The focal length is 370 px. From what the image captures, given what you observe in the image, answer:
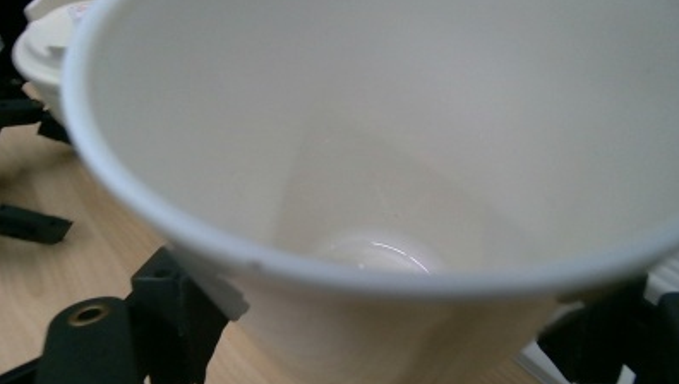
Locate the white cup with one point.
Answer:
(400,163)

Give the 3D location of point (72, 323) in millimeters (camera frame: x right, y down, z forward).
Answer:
(-44, 22, 60)

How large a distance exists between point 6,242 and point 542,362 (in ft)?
1.169

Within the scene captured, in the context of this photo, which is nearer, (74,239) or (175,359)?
(175,359)

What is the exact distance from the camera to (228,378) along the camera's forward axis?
20.1 centimetres

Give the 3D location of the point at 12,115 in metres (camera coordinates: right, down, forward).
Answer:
(-0.244, -0.057, 0.273)

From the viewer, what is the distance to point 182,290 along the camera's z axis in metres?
0.066

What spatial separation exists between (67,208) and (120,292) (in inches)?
3.80

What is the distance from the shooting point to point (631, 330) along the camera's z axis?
0.069 meters

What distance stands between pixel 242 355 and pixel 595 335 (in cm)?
18.5

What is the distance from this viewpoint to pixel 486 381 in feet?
0.660

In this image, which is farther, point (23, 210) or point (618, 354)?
point (23, 210)

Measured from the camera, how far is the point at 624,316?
0.069 meters

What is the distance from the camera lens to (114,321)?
60mm

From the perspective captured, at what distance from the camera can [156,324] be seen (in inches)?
2.62

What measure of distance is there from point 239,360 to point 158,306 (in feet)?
0.528

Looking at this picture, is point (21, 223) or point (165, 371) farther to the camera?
point (21, 223)

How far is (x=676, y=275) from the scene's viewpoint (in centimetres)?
22.7
